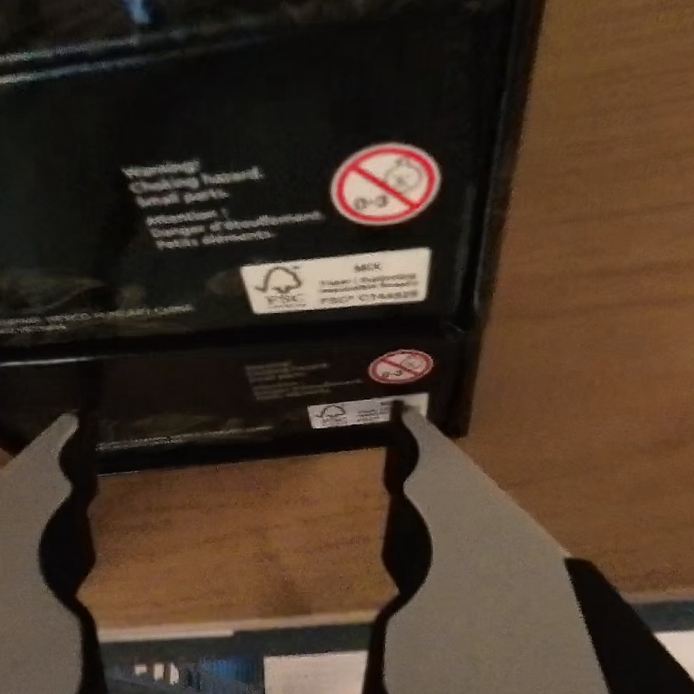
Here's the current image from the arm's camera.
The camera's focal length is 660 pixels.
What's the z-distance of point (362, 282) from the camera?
approx. 107 mm

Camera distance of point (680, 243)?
approx. 196 mm

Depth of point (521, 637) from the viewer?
approx. 78 mm

